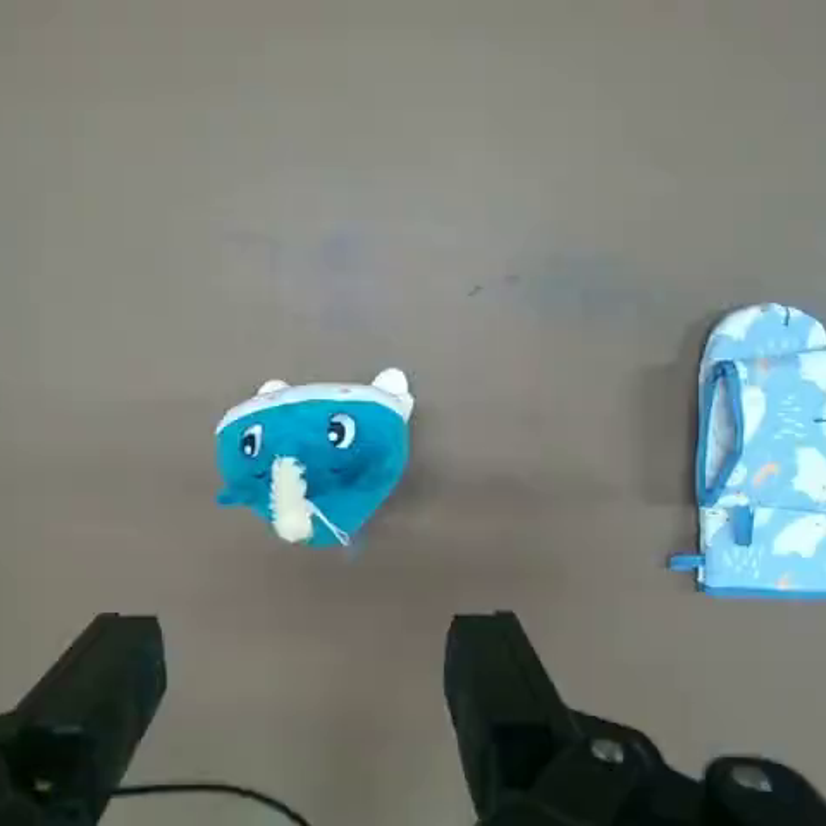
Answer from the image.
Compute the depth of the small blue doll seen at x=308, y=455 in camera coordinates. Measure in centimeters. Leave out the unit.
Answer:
43.8
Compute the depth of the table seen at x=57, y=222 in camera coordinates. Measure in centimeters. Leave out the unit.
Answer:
60.3
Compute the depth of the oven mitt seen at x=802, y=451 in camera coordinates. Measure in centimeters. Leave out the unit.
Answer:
56.0
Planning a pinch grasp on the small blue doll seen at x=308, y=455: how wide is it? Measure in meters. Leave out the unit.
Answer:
0.133
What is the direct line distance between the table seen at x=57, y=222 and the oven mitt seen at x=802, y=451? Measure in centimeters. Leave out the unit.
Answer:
68.4
